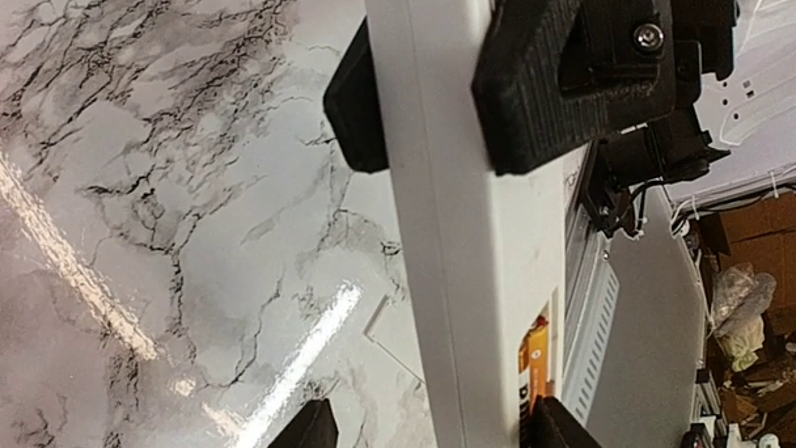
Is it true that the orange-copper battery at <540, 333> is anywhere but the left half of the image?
yes

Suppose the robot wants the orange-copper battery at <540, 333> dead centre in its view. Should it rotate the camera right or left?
right

